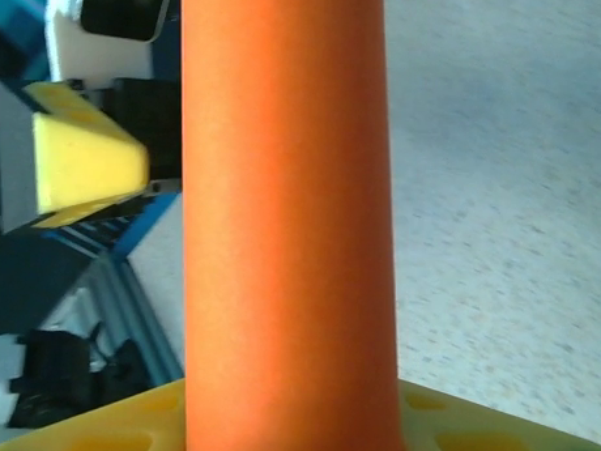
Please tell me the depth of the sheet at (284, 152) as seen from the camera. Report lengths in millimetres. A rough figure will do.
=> 56
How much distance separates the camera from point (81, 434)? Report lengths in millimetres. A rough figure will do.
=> 70
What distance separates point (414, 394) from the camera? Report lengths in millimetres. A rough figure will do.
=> 83
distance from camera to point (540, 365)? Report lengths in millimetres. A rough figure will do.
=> 343
